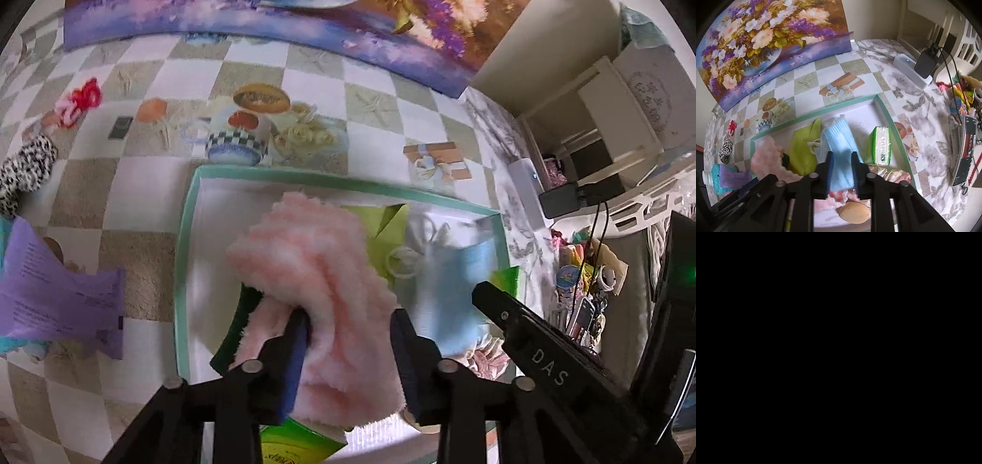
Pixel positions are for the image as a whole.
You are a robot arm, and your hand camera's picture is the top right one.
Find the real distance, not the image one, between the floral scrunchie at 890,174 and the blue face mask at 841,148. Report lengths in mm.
Around 88mm.

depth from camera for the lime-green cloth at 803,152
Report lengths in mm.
Around 184mm.

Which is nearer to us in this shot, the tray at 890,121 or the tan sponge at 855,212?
The tan sponge.

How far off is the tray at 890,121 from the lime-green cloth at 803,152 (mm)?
Around 161mm.

